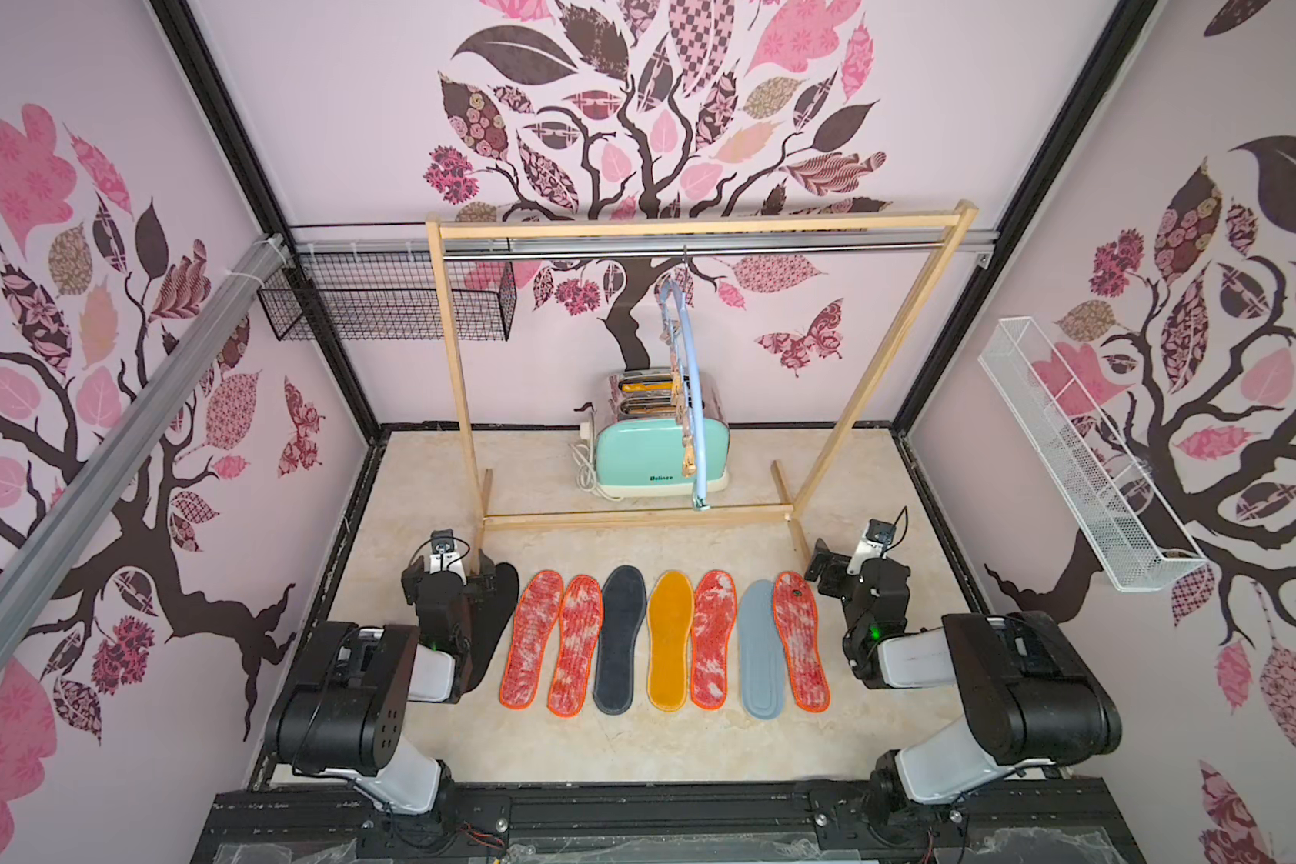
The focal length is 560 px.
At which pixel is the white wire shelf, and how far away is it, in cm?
(1129, 525), 68.2 cm
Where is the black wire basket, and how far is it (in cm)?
(369, 308), 107.6 cm
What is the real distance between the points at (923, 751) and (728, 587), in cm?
40.5
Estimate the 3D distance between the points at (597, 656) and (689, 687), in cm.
15.4
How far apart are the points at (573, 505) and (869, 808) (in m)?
0.68
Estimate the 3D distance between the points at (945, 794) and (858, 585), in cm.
25.2
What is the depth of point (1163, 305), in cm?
68.6
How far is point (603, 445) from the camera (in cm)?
100.8
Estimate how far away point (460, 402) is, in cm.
79.7
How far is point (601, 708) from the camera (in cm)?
85.2
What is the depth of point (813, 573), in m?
0.89
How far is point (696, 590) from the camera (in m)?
0.98
